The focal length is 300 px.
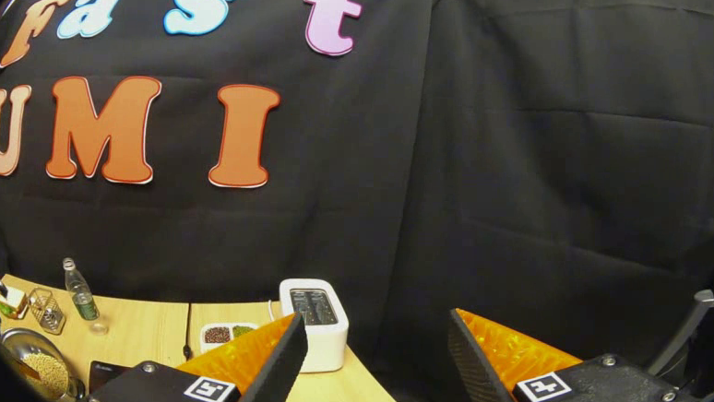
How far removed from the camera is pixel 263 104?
26.16 inches

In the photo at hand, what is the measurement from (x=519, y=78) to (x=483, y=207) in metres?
0.420

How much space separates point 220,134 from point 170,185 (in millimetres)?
194

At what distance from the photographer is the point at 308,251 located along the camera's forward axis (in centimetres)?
85.0

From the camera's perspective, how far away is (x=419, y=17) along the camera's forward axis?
2.674 ft

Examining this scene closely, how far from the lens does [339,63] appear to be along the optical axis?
0.729 metres

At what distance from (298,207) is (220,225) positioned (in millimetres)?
220

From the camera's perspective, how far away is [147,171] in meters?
0.587

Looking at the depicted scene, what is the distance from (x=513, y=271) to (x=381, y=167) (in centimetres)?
50.9

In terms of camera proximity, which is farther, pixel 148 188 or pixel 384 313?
pixel 384 313

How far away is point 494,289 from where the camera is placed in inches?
27.53

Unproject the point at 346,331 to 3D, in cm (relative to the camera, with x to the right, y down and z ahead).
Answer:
(-2.3, 28.1, 51.0)

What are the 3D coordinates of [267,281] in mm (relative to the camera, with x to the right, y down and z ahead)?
(-266, 273, 822)

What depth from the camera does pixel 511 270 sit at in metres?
0.665

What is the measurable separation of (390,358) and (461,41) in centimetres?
137.2

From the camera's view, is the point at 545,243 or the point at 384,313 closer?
the point at 545,243

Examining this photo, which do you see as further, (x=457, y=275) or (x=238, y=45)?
(x=457, y=275)

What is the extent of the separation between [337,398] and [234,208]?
0.567 m

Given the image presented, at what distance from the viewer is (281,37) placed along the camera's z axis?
2.071 ft

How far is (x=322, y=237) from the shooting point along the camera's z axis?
33.72 inches

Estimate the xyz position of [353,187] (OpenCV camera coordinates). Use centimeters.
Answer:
(-1.0, -4.4, 85.7)
